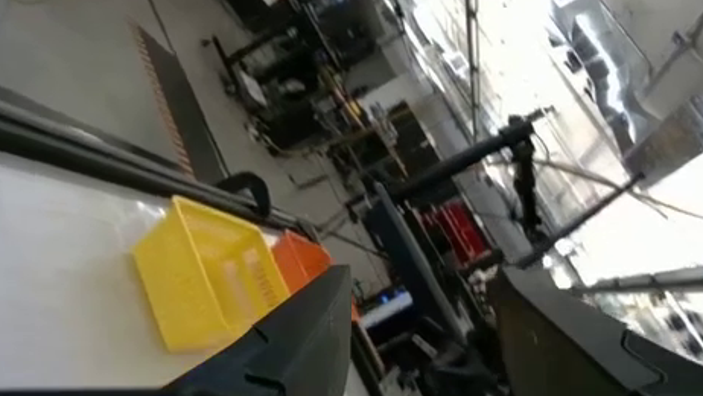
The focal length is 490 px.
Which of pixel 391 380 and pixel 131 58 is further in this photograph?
pixel 131 58

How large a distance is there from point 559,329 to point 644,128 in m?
4.149

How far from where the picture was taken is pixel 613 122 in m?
3.711

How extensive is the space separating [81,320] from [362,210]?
3.206 ft

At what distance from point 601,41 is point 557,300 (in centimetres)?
412.2

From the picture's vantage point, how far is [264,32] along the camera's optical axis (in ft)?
15.279

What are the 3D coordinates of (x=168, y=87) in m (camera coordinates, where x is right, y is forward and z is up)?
(-1.158, 3.193, 0.700)

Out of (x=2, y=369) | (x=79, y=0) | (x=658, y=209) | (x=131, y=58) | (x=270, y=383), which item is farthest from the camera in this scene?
(x=658, y=209)

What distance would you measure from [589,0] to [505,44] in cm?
88.6

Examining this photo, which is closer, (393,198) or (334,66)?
(393,198)

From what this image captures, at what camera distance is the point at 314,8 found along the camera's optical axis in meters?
4.424

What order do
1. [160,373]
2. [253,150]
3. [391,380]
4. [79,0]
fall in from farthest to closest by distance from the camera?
[253,150] > [79,0] > [391,380] > [160,373]

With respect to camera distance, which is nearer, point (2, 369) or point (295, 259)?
point (2, 369)

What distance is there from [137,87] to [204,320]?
2.752 metres

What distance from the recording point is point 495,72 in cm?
447.2

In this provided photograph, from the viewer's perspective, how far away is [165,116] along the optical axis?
2907 millimetres

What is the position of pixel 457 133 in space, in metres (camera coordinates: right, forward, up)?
(0.992, 4.565, 0.604)

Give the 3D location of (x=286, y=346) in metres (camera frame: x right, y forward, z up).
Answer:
(-0.009, 0.069, -0.021)

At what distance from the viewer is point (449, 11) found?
14.574 ft

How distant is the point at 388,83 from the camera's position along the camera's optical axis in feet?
15.060

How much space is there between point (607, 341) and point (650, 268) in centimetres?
432.7

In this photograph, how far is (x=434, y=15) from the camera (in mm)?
4491

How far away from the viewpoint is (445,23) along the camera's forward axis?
4.472 m
